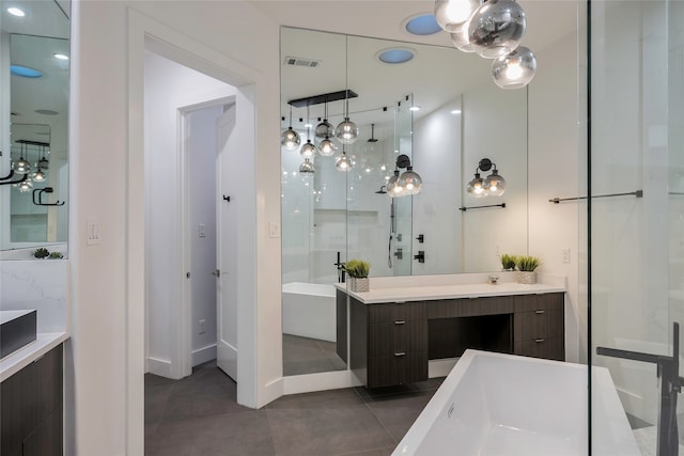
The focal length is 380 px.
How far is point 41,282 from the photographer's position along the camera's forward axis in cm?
164

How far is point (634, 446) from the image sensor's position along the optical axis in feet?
3.83

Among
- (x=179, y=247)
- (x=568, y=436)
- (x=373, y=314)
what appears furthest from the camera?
(x=179, y=247)

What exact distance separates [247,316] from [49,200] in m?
1.48

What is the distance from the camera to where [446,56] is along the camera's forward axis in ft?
11.4

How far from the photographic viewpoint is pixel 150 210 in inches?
134

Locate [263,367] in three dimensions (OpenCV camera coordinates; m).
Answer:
(-0.59, 1.05, 2.80)

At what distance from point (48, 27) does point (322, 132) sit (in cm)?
201

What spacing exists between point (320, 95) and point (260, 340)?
2.11 m

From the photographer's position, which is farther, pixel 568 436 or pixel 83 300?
pixel 568 436

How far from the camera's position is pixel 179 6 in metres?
2.25

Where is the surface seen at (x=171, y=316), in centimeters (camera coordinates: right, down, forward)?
(-150, 78, 330)

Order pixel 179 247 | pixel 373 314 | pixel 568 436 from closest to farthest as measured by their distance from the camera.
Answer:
pixel 568 436 → pixel 373 314 → pixel 179 247

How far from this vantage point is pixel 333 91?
3365 mm

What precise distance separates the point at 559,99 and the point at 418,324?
2314 mm

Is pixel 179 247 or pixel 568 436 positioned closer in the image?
pixel 568 436

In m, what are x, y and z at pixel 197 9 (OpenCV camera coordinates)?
(-0.91, -1.37, 2.35)

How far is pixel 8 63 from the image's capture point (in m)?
1.55

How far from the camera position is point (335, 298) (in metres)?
3.41

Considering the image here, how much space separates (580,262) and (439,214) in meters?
2.60

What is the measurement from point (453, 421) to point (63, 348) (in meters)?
1.85

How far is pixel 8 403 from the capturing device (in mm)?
1224
